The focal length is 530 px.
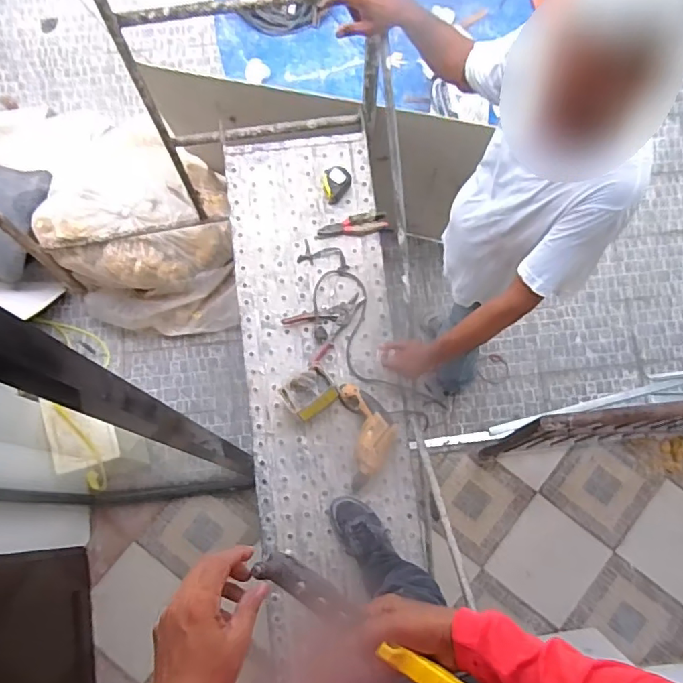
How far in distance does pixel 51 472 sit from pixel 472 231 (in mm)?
1796

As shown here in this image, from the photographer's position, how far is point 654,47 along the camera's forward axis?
89.4 cm

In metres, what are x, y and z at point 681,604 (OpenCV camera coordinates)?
(1.504, 1.158, 2.101)

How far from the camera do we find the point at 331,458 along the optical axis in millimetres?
1449

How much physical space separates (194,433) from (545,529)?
1.720 meters

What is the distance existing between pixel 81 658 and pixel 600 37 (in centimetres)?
269.0

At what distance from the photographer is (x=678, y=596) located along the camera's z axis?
83.52 inches

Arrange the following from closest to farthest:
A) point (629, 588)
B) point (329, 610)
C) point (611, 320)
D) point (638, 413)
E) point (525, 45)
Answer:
point (329, 610) → point (525, 45) → point (638, 413) → point (629, 588) → point (611, 320)

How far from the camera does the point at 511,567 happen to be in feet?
7.293

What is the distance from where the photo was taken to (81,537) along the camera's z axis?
84.20 inches

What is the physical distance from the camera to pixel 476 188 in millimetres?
1367

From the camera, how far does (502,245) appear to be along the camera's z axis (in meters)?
1.292

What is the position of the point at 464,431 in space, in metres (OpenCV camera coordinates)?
(0.592, 0.445, 2.460)

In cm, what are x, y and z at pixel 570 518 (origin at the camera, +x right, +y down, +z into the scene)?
(106.2, 82.4, 229.5)

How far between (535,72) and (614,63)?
0.514 feet

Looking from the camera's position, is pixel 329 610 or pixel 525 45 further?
pixel 525 45

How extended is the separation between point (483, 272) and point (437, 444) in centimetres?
121.7

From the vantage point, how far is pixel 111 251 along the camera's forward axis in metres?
2.315

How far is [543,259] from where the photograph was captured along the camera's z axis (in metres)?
1.126

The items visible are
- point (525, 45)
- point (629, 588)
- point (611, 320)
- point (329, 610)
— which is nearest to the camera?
point (329, 610)

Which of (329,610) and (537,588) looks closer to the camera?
(329,610)

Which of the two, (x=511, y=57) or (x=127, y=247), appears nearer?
(x=511, y=57)

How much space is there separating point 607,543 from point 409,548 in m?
1.403
